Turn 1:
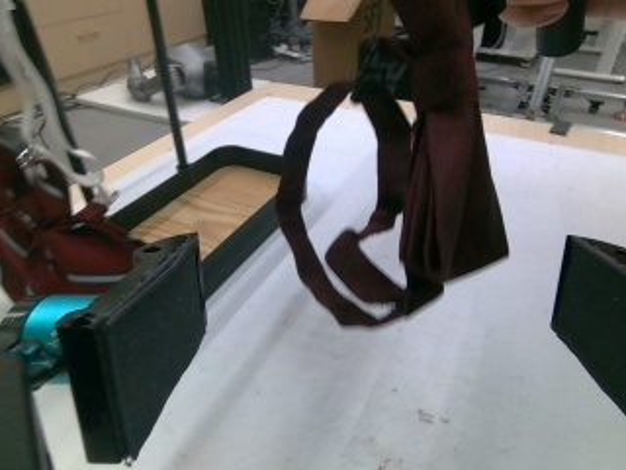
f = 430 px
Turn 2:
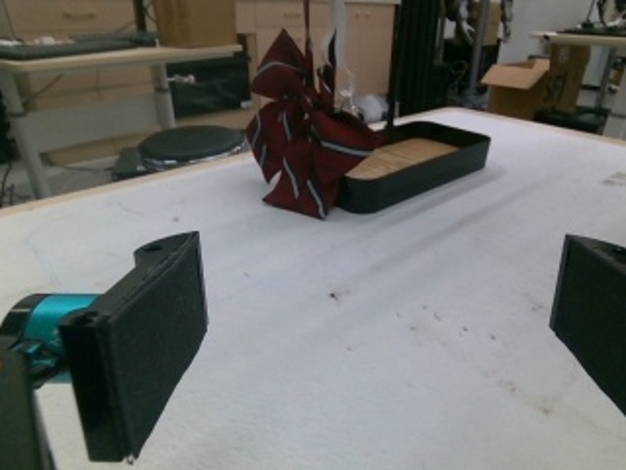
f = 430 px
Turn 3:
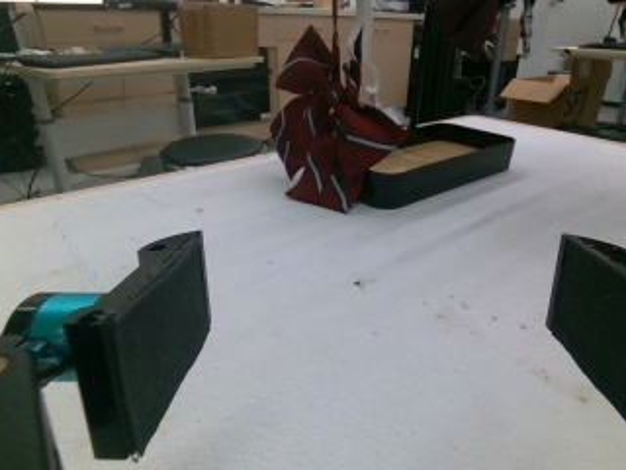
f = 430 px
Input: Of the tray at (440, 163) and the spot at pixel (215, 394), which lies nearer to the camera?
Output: the spot at pixel (215, 394)
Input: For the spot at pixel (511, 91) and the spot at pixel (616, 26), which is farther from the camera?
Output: the spot at pixel (616, 26)
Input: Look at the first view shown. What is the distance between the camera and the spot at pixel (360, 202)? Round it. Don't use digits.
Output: thirty-eight centimetres
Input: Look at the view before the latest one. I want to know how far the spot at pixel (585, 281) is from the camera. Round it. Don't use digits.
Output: eight centimetres
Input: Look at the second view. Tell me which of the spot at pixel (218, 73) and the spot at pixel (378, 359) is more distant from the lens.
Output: the spot at pixel (218, 73)
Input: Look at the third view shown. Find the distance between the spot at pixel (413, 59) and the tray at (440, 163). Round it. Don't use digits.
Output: three hundred forty-three centimetres
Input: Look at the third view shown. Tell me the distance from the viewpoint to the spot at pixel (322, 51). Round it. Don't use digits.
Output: thirty-five centimetres
